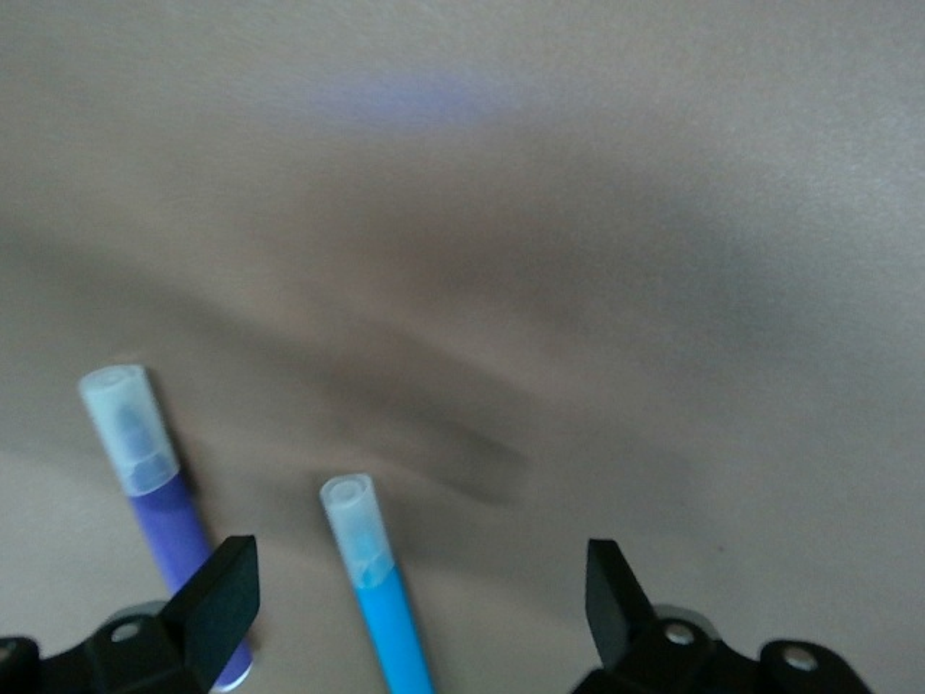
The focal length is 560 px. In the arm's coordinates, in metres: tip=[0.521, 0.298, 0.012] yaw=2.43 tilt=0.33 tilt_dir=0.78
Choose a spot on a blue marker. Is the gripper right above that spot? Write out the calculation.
Blue marker: pixel (379, 586)
Where the gripper would land: (433, 509)
Error right in the image ≈ -0.019 m
Error up in the image ≈ -0.027 m
Image right, in the arm's axes = (cos(yaw), sin(yaw)) = (cos(2.43), sin(2.43)) = (-0.757, 0.653)
Image up, in the arm's axes = (-sin(yaw), cos(yaw)) = (-0.653, -0.757)
Move = error right × image right + error up × image up = -0.019 × (-0.757, 0.653) + (-0.027) × (-0.653, -0.757) = (0.032, 0.008) m
New position = tip + move = (0.521, 0.298) + (0.032, 0.008) = (0.553, 0.306) m
Distance to move = √(0.032² + 0.008²) = 0.033 m
Lined up (within 0.02 m)? 0.033 ≥ 0.02, so no
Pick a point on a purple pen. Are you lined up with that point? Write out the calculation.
Purple pen: pixel (152, 485)
Where the gripper would land: (433, 509)
Error right in the image ≈ -0.082 m
Error up in the image ≈ 0.018 m
Image right, in the arm's axes = (cos(yaw), sin(yaw)) = (cos(2.43), sin(2.43)) = (-0.757, 0.653)
Image up, in the arm's axes = (-sin(yaw), cos(yaw)) = (-0.653, -0.757)
Move = error right × image right + error up × image up = -0.082 × (-0.757, 0.653) + 0.018 × (-0.653, -0.757) = (0.050, -0.067) m
New position = tip + move = (0.521, 0.298) + (0.050, -0.067) = (0.571, 0.231) m
Distance to move = √(0.050² + (-0.067)²) = 0.084 m
Lined up (within 0.02 m)? 0.084 ≥ 0.02, so no
